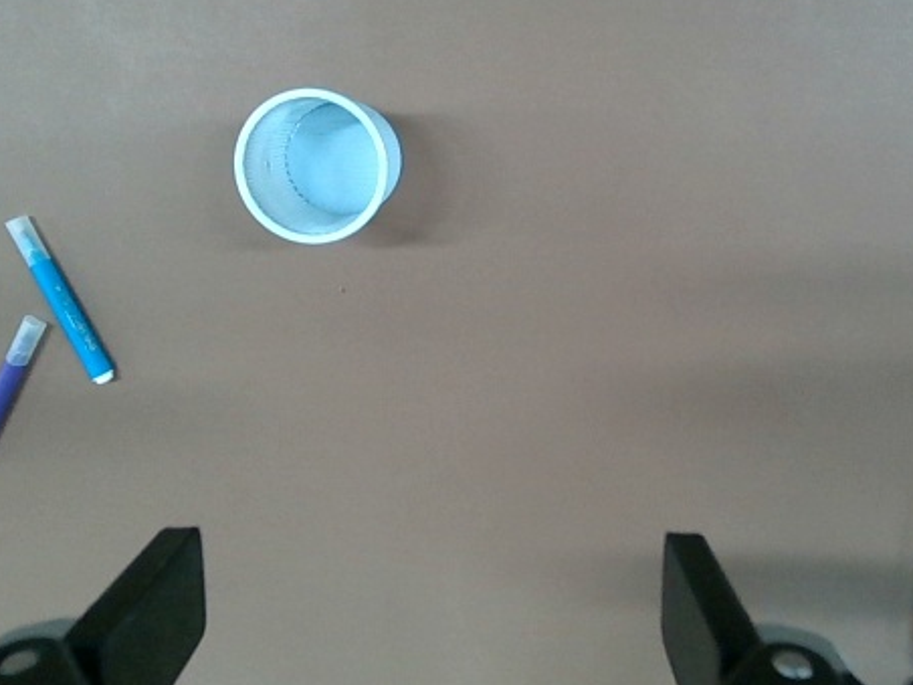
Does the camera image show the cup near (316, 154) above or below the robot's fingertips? Above
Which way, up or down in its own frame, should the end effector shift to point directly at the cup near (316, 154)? Up
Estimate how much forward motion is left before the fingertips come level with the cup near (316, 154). 39.6 centimetres
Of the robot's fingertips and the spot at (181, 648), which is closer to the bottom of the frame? The spot at (181, 648)
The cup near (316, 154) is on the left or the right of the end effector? Left
